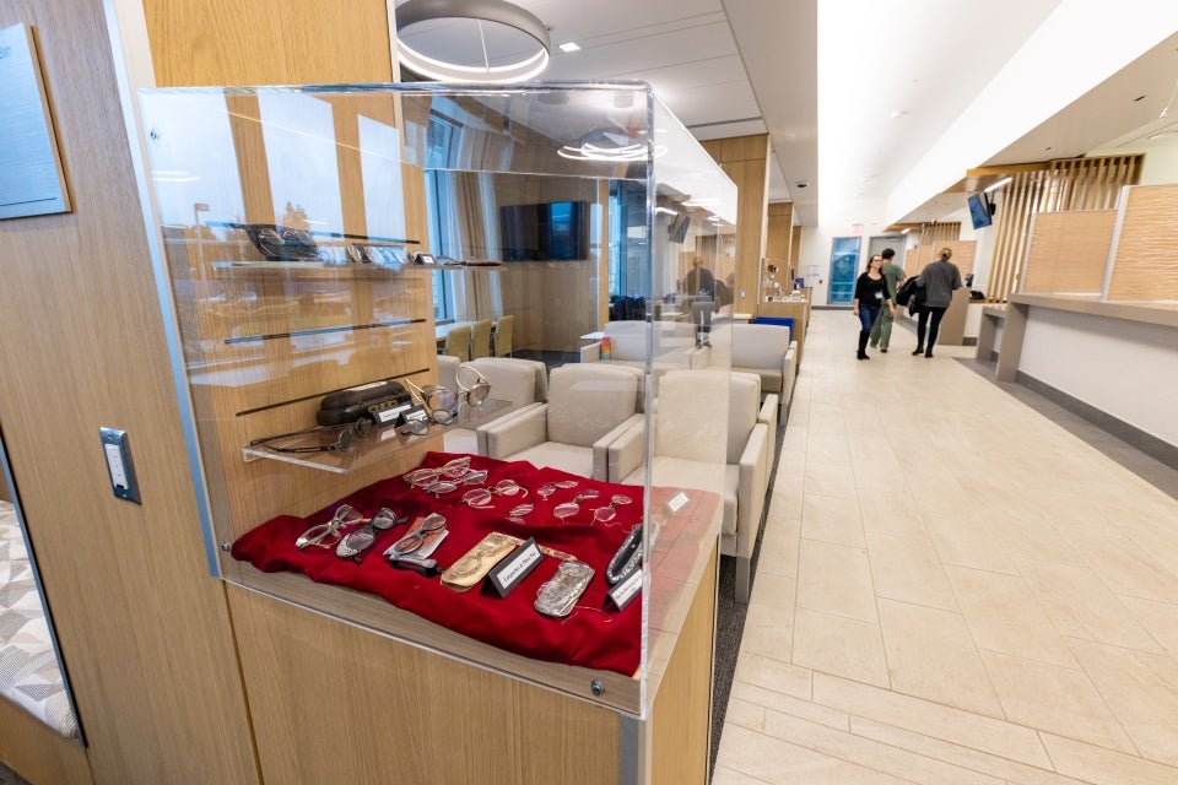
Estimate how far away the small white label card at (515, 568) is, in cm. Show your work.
Edges: (492, 590), (538, 545)
True span: about 10.5 cm
Span in the image = sqrt((538 - 492)^2 + (590 - 545)^2) = 64 px
Focal length: about 510 px
Depth = focal length * true span / span in the image = 510 * 10.5 / 64 = 83.7 cm
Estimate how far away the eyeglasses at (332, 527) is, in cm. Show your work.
Edges: (301, 550), (358, 510)
True span: about 13.6 cm
Span in the image = sqrt((358 - 301)^2 + (550 - 510)^2) = 70 px
Depth = focal length * true span / span in the image = 510 * 13.6 / 70 = 99.1 cm
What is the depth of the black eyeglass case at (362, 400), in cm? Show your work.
Edges: (315, 414), (409, 393)
True span: about 20.8 cm
Span in the image = sqrt((409 - 315)^2 + (414 - 393)^2) = 96 px
Depth = focal length * true span / span in the image = 510 * 20.8 / 96 = 110.5 cm
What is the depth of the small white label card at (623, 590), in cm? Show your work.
Edges: (610, 604), (644, 574)
True span: about 6.6 cm
Span in the image = sqrt((644 - 610)^2 + (604 - 574)^2) = 45 px
Depth = focal length * true span / span in the image = 510 * 6.6 / 45 = 74.8 cm
